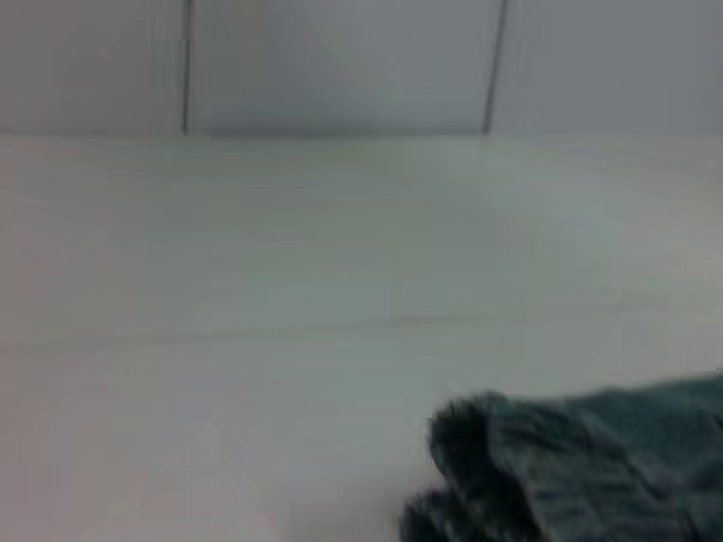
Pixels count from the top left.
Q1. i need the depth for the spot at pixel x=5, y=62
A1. 944 mm

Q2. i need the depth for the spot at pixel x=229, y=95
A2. 1045 mm

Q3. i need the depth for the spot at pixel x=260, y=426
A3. 403 mm

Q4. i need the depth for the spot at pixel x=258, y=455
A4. 379 mm

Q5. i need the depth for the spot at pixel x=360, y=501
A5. 356 mm

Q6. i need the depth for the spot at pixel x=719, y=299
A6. 616 mm

